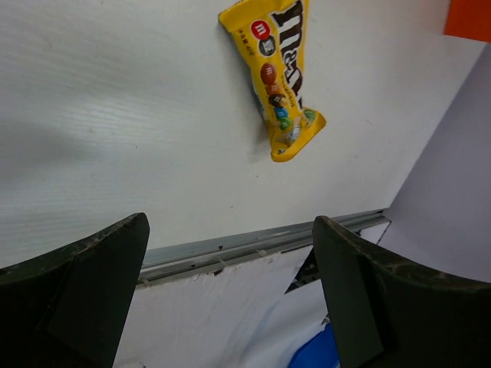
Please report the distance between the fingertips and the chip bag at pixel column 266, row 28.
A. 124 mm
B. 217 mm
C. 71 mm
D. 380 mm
A.
